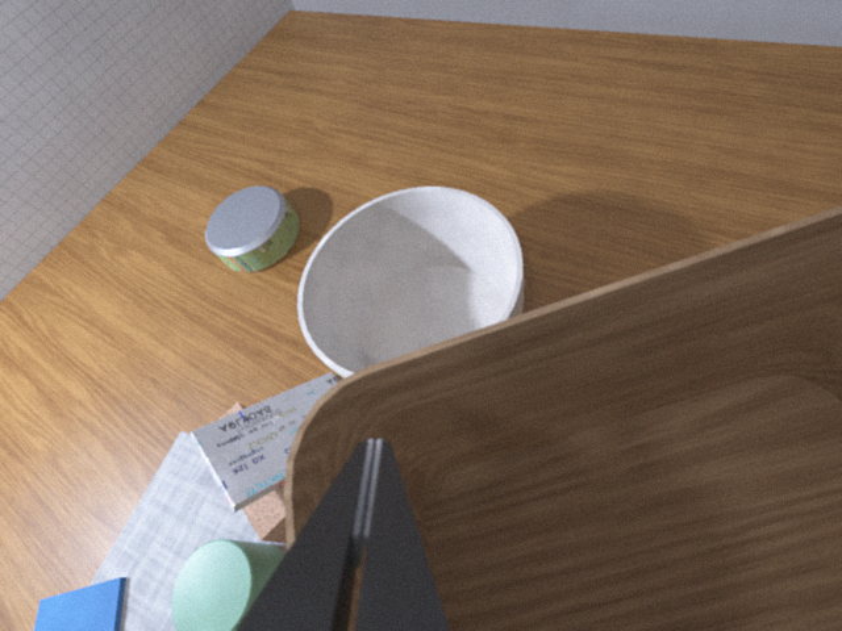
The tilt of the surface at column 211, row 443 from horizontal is 35°.
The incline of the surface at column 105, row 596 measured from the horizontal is 0°.
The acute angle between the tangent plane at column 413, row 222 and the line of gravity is 6°.
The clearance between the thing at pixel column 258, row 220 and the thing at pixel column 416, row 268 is 10.3 centimetres.
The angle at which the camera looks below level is 57°.
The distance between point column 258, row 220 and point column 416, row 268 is 15.9 centimetres.
